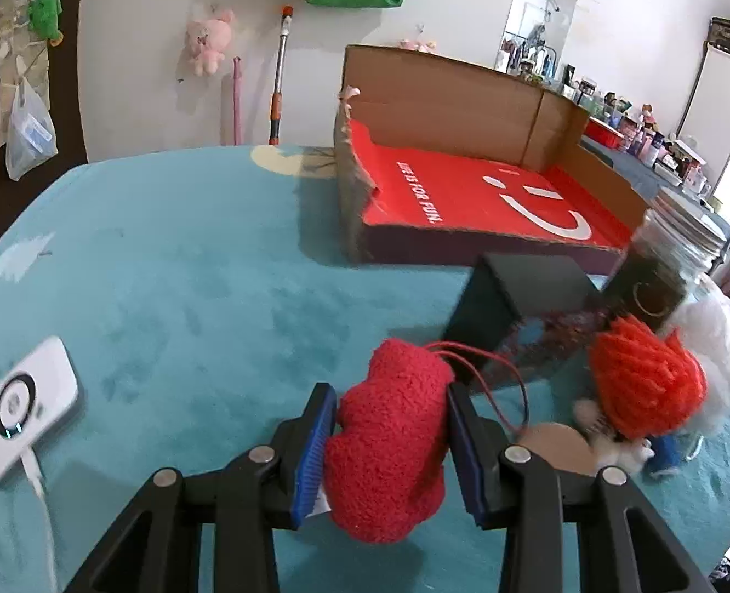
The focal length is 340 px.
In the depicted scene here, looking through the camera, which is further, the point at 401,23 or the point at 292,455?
the point at 401,23

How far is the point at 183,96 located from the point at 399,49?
1.127m

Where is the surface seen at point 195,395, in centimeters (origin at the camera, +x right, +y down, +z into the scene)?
(-8.5, 4.8, 14.8)

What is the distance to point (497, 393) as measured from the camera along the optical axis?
0.565 ft

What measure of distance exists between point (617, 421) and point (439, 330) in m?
0.121

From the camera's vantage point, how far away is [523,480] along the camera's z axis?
0.063 meters

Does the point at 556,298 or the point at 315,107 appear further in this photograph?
the point at 315,107

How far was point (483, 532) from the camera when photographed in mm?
115

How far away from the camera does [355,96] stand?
1.211 feet

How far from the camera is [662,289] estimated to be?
0.474ft

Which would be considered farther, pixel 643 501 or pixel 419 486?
pixel 419 486

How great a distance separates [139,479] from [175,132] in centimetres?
142.7

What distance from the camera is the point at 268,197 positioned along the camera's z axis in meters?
0.293

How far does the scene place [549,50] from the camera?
0.992 m

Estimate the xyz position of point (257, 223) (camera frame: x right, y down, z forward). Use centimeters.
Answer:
(-8.8, -5.9, 26.1)

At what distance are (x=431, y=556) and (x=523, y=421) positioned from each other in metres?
0.089

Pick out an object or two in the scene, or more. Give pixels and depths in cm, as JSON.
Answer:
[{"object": "red plush heart", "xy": [387, 442], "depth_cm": 9.7}]

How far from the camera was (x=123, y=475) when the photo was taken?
109 mm
